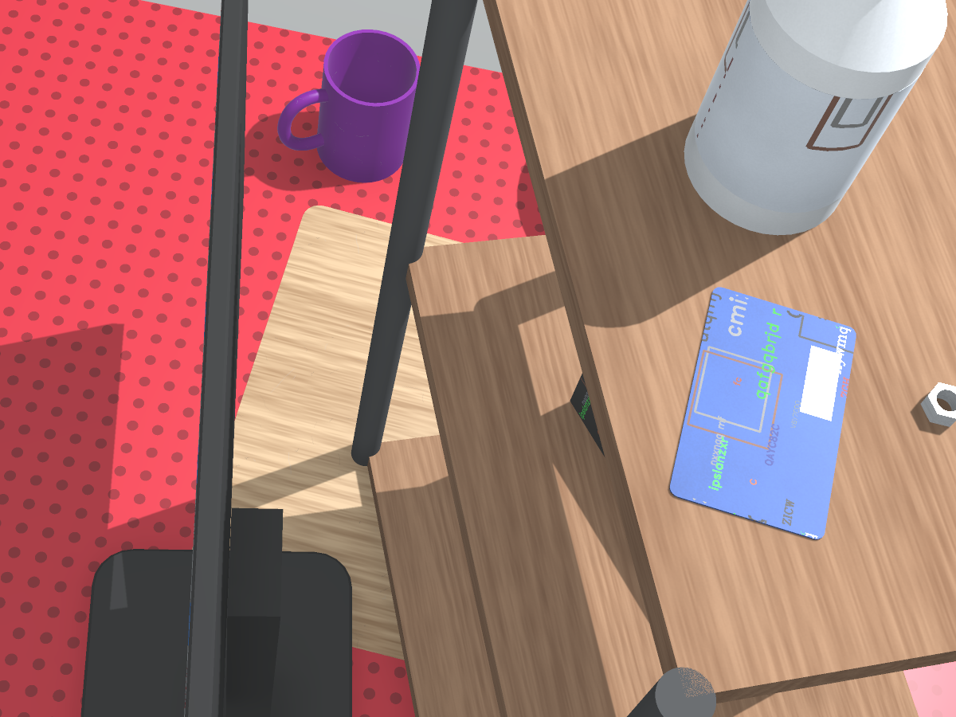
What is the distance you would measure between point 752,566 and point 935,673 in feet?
2.054

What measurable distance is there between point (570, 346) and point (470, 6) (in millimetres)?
230

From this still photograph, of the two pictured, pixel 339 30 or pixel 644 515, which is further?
pixel 339 30

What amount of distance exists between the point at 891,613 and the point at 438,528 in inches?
22.32

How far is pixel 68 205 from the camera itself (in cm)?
113.6

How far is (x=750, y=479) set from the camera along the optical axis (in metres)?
0.513

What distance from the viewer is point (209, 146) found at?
1180 mm

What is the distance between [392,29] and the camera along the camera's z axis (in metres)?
1.546

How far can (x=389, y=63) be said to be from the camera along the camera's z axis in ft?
3.801

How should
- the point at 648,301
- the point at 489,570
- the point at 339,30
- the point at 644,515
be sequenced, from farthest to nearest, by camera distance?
1. the point at 339,30
2. the point at 489,570
3. the point at 648,301
4. the point at 644,515

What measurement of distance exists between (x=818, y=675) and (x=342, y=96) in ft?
2.339

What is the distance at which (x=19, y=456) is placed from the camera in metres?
1.037

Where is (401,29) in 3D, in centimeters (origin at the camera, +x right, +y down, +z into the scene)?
(-7.8, -33.4, 154.5)

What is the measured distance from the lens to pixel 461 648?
1003 mm

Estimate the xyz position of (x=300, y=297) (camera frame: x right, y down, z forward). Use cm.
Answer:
(-13.1, -4.5, 112.8)

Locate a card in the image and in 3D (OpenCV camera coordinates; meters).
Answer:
(765, 413), at (0.099, 0.019, 0.526)

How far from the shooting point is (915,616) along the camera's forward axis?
1.637 ft

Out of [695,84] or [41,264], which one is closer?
[695,84]
